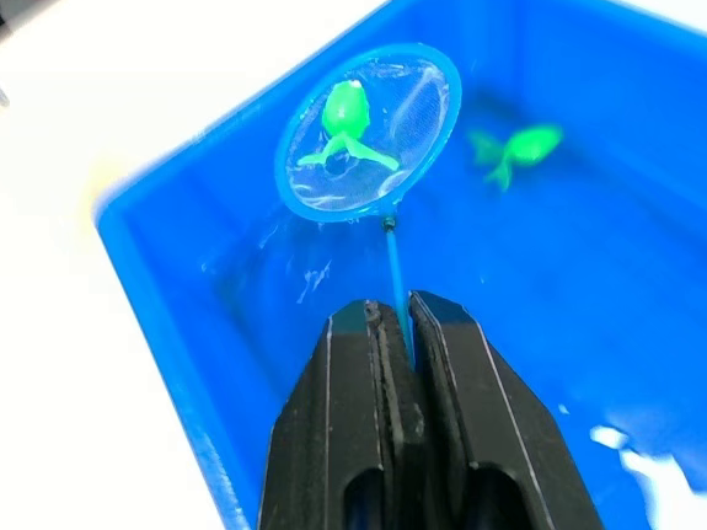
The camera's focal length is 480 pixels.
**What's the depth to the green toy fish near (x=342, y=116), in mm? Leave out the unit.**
180

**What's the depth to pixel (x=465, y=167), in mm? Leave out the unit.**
226

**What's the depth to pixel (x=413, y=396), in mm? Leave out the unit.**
66

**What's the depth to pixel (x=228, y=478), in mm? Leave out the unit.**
128

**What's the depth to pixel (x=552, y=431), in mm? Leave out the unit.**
60

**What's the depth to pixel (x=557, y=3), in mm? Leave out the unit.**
195

